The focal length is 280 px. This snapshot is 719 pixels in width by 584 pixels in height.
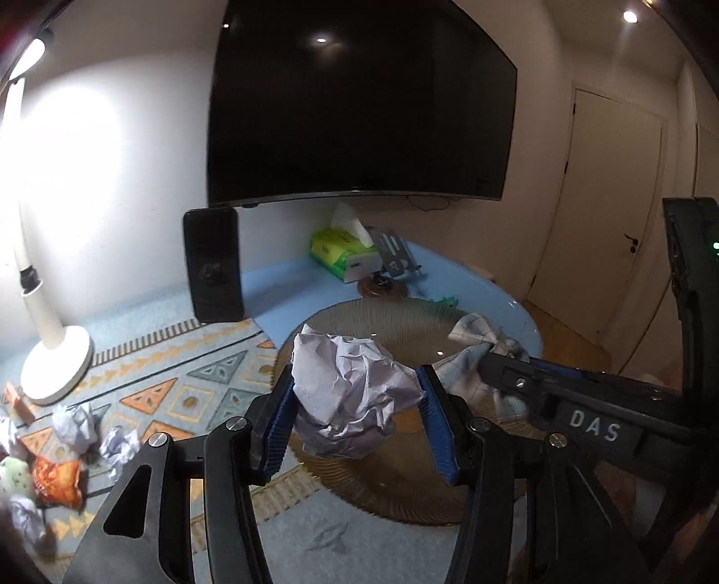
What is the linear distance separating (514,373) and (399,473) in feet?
0.483

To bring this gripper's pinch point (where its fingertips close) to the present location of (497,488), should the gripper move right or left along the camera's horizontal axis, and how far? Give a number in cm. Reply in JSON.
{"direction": "right", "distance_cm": 3.3}

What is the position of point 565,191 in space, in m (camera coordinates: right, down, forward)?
(1.623, -0.842, 1.564)

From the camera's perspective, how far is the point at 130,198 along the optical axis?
0.289m

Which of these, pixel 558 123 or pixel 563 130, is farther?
pixel 563 130

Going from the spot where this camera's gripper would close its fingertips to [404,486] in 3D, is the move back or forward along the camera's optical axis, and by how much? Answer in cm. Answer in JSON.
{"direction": "forward", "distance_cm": 5.7}

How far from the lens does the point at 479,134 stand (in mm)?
597

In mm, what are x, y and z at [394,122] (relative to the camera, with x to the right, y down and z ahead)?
(68, -316, 417)

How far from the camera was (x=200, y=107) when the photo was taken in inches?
11.47

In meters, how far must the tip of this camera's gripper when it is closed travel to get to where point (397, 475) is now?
0.137

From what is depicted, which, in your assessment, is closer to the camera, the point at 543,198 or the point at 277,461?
the point at 277,461

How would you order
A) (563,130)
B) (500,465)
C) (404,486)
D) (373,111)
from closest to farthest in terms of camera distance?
(500,465)
(404,486)
(373,111)
(563,130)

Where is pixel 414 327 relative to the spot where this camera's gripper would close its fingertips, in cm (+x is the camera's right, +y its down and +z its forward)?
(6.9, -0.2, 19.4)

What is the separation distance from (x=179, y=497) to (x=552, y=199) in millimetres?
2218

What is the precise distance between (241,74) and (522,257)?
1854 millimetres

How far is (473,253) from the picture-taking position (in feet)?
3.512

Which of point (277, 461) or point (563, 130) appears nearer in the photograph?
point (277, 461)

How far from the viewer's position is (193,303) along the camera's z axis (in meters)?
0.337

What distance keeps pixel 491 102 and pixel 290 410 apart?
2.867 feet

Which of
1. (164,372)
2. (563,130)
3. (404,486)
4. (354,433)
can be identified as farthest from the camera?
(563,130)

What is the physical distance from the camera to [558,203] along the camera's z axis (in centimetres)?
165.5

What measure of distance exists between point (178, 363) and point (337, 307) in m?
0.210

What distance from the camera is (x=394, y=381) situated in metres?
0.092

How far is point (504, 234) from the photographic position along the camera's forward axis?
3.969ft

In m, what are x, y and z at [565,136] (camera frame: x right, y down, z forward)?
(1.525, -1.191, 1.306)

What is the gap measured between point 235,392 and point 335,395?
22.7cm

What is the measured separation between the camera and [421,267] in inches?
18.87
